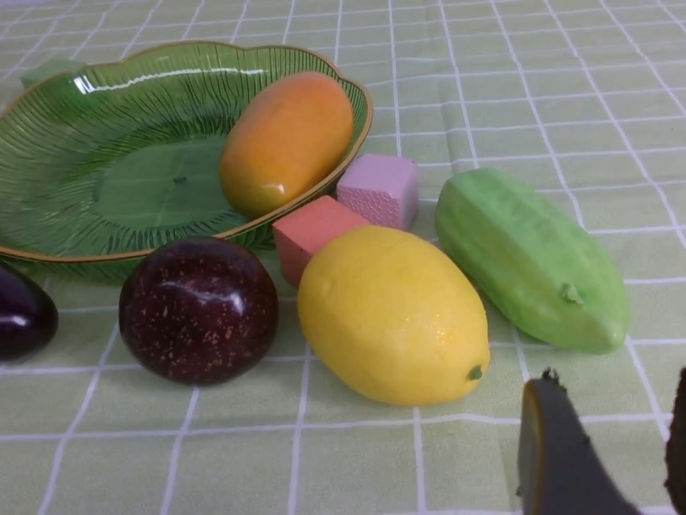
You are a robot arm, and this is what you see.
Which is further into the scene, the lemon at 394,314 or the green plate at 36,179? the green plate
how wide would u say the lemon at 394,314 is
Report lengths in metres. 0.088 metres
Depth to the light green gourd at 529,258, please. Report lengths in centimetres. 28.9 centimetres
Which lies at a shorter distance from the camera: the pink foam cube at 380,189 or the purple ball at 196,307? the purple ball
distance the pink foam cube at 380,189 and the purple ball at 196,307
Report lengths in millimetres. 125 millimetres
